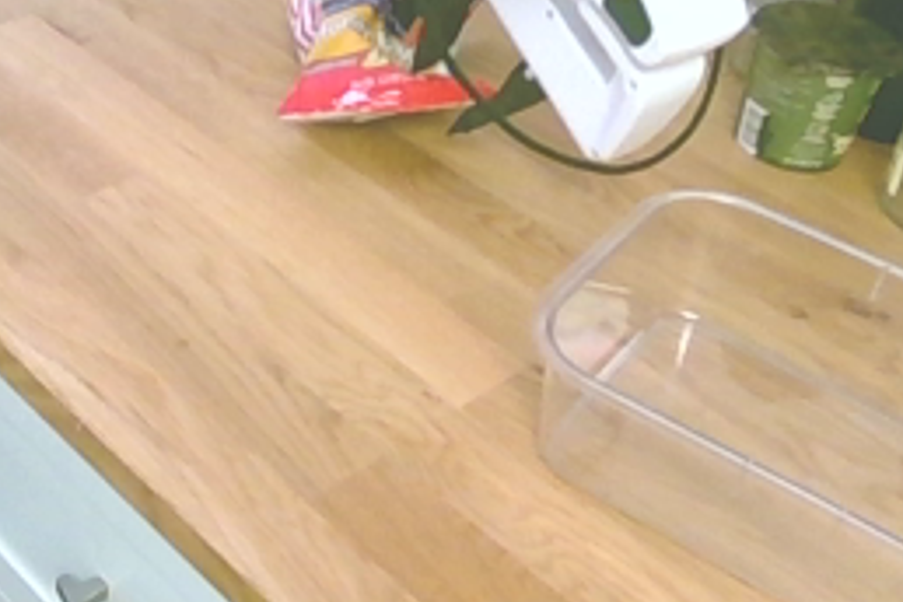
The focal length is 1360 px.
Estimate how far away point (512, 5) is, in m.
0.717
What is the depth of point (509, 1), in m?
0.719
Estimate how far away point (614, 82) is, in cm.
67.3
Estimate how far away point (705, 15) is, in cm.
64.3
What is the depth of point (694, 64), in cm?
66.9
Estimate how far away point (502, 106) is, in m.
0.760
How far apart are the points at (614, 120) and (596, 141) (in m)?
0.022
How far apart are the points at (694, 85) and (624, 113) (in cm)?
4.1
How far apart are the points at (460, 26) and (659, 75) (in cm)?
16.4
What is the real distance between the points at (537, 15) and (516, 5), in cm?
1.6
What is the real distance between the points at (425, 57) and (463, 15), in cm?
4.2
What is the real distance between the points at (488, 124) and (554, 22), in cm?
9.3
